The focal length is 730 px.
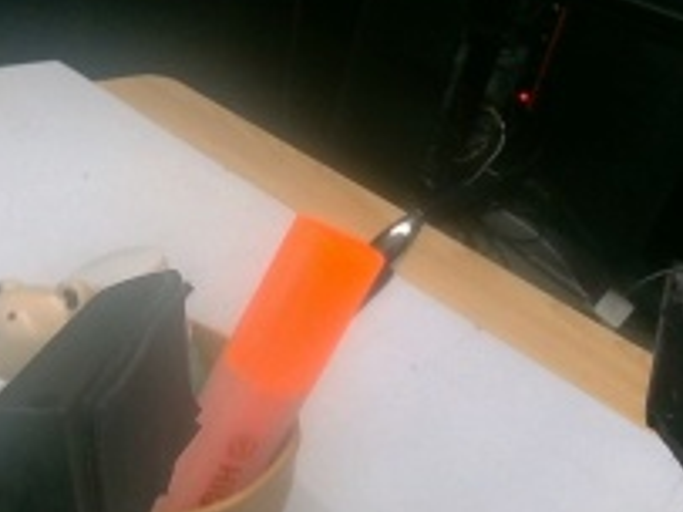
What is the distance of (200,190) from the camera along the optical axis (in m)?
0.450

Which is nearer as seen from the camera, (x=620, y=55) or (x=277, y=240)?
(x=277, y=240)

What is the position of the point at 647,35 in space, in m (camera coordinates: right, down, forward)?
(0.408, -0.292, 0.976)

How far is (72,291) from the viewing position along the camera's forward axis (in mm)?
178

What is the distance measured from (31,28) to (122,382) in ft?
3.987

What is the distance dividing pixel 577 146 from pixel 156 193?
1576mm

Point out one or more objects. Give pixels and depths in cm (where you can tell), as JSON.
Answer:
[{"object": "fat highlighter", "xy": [264, 352], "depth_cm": 17.2}, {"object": "thin metal-tipped pen", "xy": [398, 237]}]

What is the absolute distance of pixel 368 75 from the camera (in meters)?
1.514

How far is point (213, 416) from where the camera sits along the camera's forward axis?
177mm

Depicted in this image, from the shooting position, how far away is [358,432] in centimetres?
30.2

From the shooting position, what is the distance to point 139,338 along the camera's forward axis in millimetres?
82

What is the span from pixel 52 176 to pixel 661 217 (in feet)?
4.750

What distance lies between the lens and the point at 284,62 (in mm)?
1538

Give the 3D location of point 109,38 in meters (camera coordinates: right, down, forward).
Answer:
(-0.387, -0.361, 1.254)

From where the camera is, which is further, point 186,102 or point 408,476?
point 186,102

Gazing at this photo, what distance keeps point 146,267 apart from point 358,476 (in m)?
0.134

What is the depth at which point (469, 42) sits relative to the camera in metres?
1.802

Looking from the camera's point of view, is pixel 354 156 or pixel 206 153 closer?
pixel 206 153
